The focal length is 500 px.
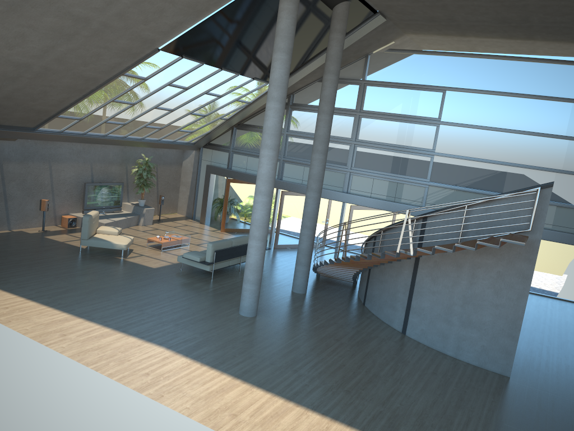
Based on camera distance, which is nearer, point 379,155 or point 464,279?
point 464,279

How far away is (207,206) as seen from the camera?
62.3ft

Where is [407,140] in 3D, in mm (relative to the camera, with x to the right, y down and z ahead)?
(3590, -2224, 14775)

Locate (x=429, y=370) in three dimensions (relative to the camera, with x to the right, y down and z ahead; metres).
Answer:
(2.57, 2.79, 8.95)

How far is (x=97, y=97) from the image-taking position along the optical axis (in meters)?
12.3

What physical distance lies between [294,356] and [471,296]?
356 centimetres

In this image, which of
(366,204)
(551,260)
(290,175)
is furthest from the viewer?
(551,260)

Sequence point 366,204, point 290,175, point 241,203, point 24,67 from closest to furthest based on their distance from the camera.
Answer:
1. point 24,67
2. point 366,204
3. point 290,175
4. point 241,203

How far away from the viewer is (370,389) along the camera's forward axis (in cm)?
793

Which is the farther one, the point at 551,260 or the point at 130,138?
the point at 551,260

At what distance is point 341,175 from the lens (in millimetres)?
15841

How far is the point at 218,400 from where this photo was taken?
275 inches

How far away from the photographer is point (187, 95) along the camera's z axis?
45.8ft

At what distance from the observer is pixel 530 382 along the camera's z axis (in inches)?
356

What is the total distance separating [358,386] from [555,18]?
29.7ft

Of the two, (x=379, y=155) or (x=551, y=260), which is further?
(x=551, y=260)

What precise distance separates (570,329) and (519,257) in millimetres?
5109

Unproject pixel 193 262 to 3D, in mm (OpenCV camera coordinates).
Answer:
(-2381, 1201, 12604)

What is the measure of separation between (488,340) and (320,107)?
620 cm

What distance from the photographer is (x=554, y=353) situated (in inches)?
420

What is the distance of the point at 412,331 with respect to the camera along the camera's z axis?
10.4m

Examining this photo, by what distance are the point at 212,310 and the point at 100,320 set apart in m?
2.24

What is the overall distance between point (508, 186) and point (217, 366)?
9.90m
